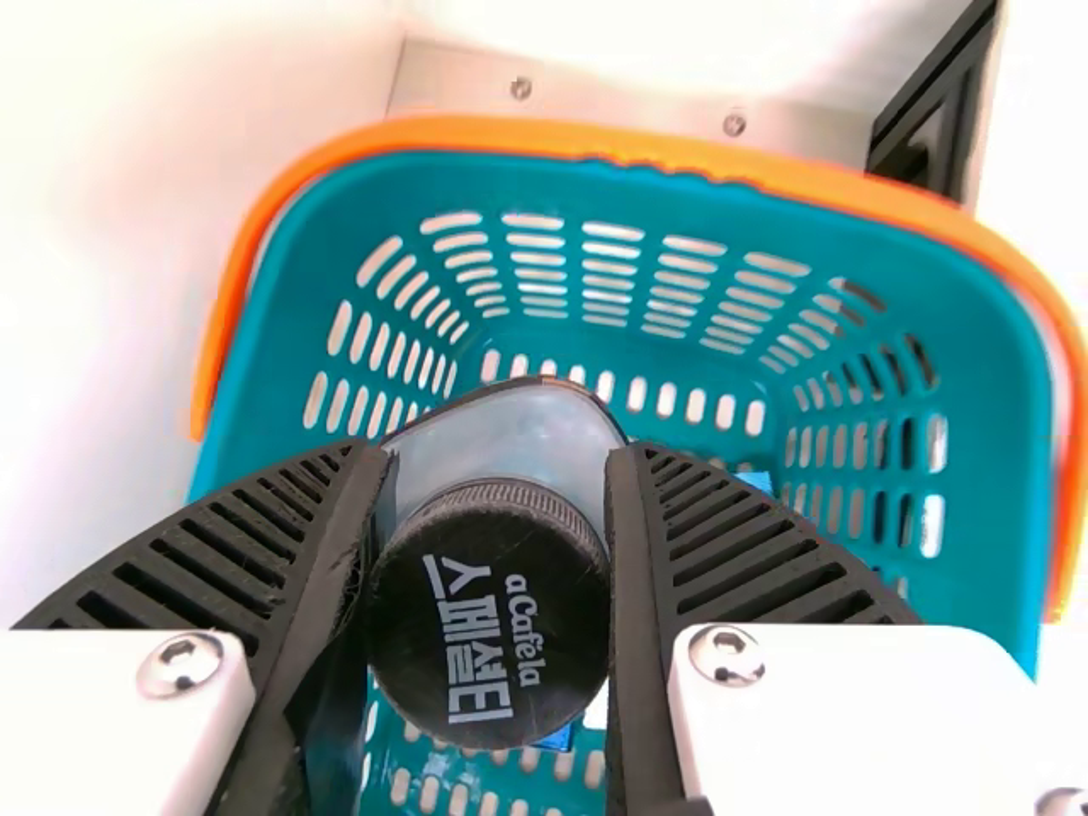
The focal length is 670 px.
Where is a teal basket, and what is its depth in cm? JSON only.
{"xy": [753, 330], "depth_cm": 33.8}
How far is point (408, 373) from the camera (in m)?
0.34
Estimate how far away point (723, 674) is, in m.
0.07
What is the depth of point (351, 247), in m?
0.25
